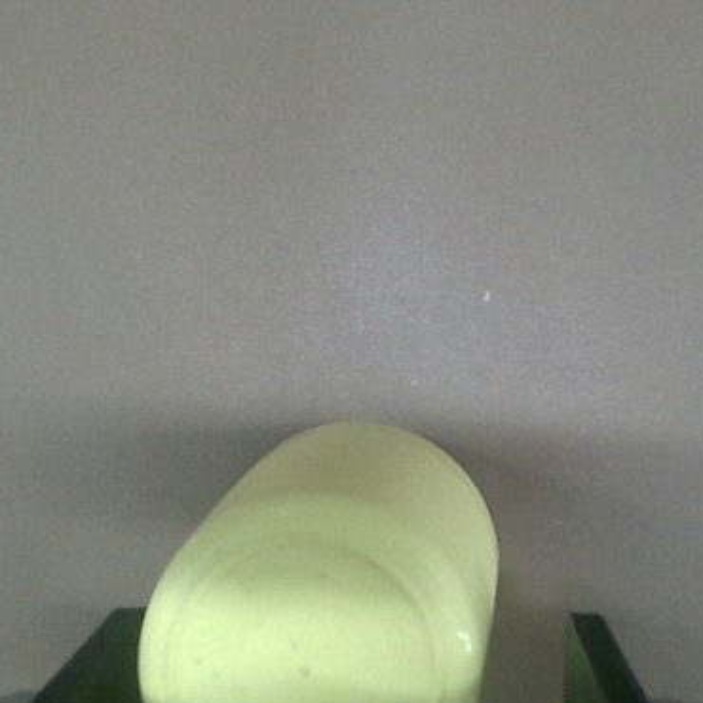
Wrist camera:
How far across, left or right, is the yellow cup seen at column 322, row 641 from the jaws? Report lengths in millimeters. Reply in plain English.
The left-right offset of the yellow cup seen at column 322, row 641 with respect to the end effector is 4 millimetres left.
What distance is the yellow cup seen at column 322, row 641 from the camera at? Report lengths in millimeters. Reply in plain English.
Looking through the camera, the yellow cup seen at column 322, row 641 is about 113 millimetres away.
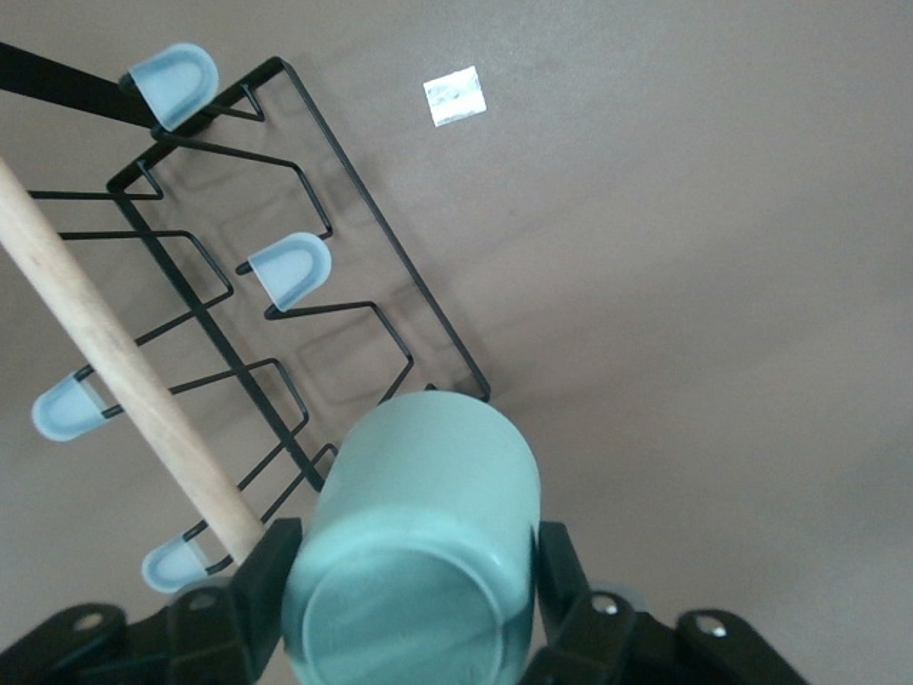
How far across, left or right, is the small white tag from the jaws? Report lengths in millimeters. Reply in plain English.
The left-right offset of the small white tag with respect to the end effector is 11 millimetres right.
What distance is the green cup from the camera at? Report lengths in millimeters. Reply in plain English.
Looking through the camera, the green cup is about 124 millimetres away.
